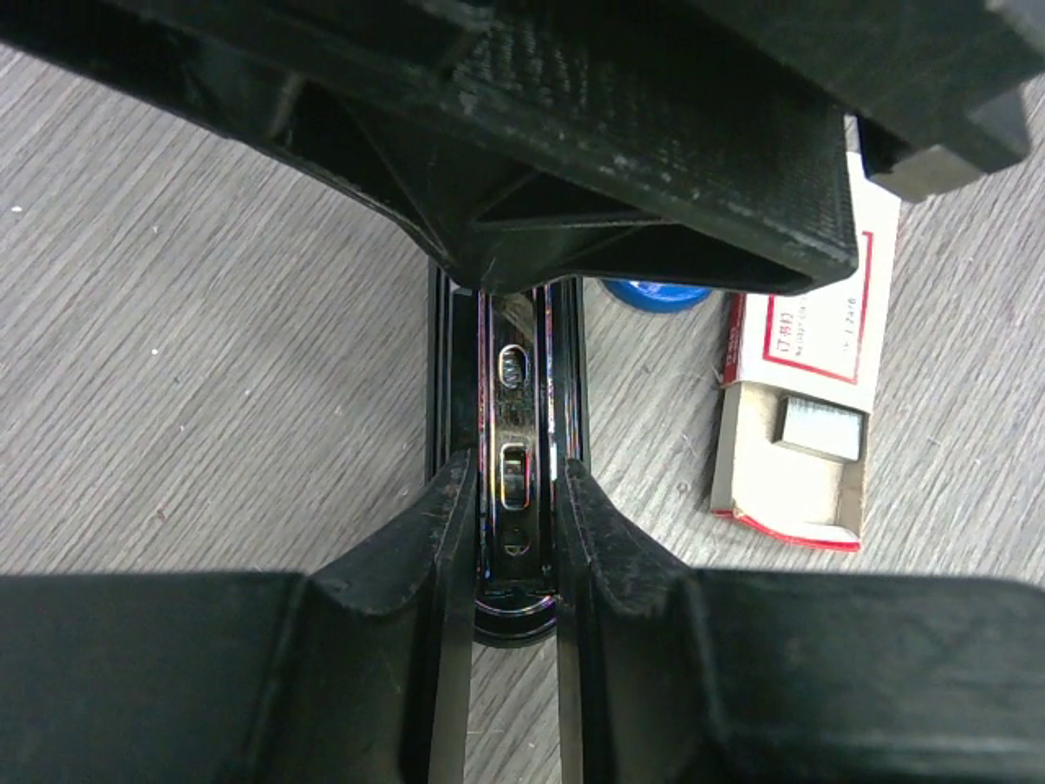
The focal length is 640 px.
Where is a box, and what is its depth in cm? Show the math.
Location: (800, 379)
Edges: (729, 338), (878, 356)
Span in pixels = sqrt((878 - 729)^2 + (356 - 338)^2) = 150 px
Actual span: about 3.8 cm
Distance from the camera = focal length * actual span / span in pixels = 640 * 3.8 / 150 = 16.2 cm
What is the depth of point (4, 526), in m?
0.15
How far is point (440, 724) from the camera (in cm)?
6.4
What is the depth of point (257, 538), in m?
0.16
